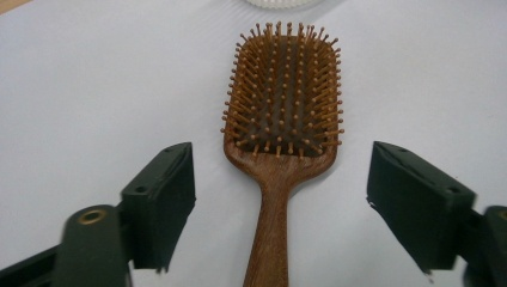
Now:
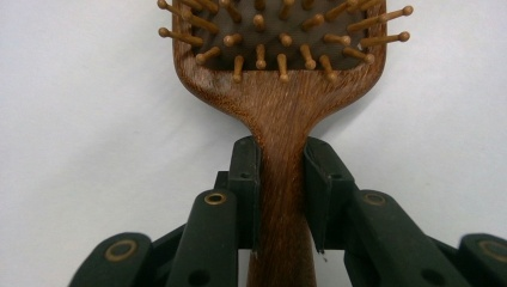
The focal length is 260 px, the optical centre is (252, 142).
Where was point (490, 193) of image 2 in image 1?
hidden
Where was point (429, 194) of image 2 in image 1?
[367, 227]
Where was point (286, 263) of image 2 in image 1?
[272, 259]
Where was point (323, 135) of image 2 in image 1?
[301, 186]
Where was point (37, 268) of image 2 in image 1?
hidden
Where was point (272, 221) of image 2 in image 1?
[265, 232]
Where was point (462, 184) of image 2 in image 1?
hidden
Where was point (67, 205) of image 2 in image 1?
hidden
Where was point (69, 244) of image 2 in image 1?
hidden
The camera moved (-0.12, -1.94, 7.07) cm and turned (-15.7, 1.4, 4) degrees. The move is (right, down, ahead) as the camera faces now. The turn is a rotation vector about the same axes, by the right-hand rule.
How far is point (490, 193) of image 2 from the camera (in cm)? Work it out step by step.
In image 1: hidden, so can't triangulate
Estimated depth: about 10.7 cm
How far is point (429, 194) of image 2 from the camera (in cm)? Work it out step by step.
In image 1: (367, 227)
Lens distortion: small
Corrected for the turn = (367, 227) rotated by (15.7, -1.4, -4) degrees = (357, 145)
Parallax in x = 357 - 429 = -72 px
Pixels from centre = 357 - 252 = 105 px
Depth = (focal length * move right - pixels from centre * move ahead) / parallax = (260 * (-0.12) - 105 * 7.07) / (-72) = (-31.2 - 742.35) / (-72) = -773.55 / (-72) = 10.7 cm
